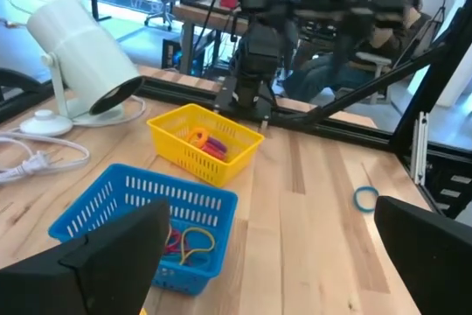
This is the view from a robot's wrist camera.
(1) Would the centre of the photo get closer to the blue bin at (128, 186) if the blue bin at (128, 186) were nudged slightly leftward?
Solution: no
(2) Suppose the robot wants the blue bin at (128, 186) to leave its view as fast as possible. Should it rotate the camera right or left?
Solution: right
